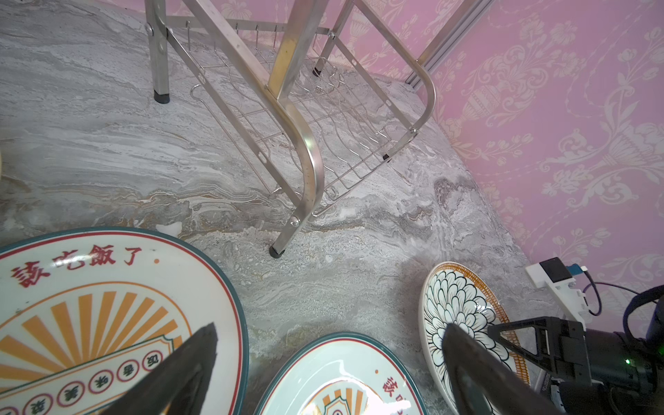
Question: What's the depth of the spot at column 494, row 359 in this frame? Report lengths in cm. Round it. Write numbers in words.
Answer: Seven centimetres.

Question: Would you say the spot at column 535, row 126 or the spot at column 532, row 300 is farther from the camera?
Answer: The spot at column 535, row 126.

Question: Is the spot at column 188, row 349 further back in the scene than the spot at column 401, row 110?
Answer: No.

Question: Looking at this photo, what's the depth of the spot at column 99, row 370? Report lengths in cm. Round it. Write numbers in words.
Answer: Sixteen centimetres.

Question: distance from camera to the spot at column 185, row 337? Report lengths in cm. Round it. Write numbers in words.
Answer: Nineteen centimetres.

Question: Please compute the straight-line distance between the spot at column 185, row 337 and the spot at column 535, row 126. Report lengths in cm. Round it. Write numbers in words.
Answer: Eighty-two centimetres.

